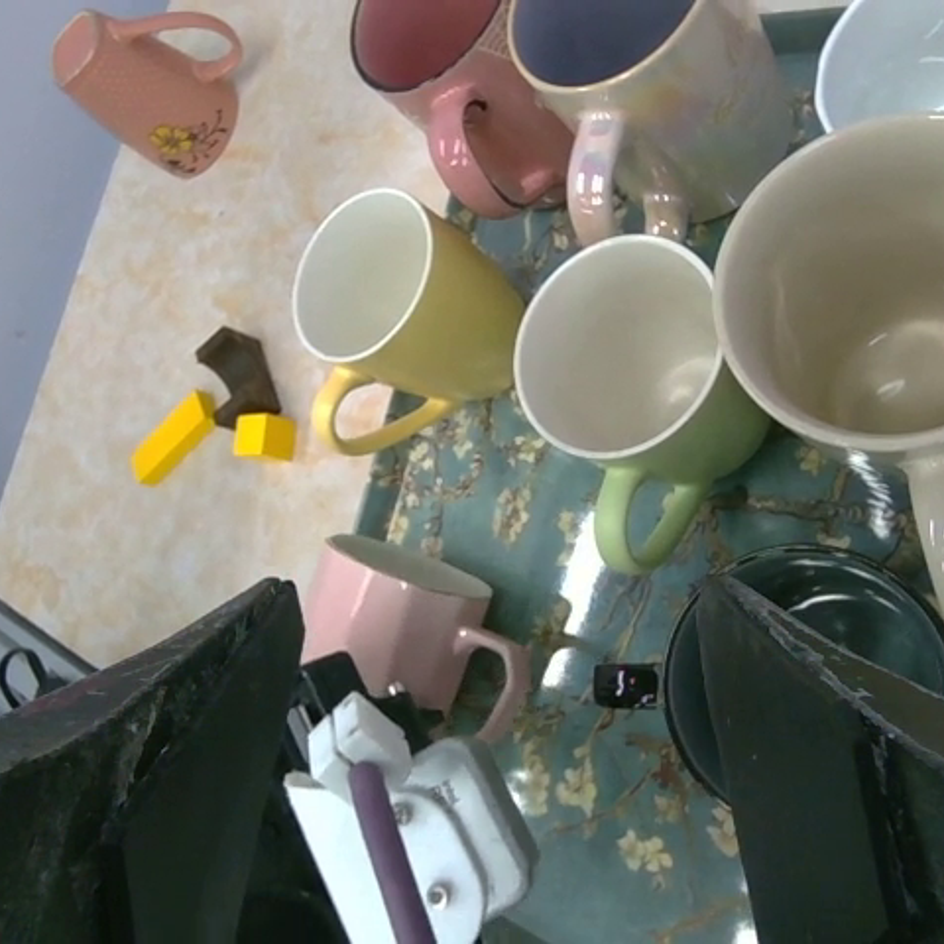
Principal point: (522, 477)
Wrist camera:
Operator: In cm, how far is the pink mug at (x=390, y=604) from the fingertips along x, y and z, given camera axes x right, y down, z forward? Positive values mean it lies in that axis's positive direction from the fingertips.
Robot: -5.2, 3.3, 21.2
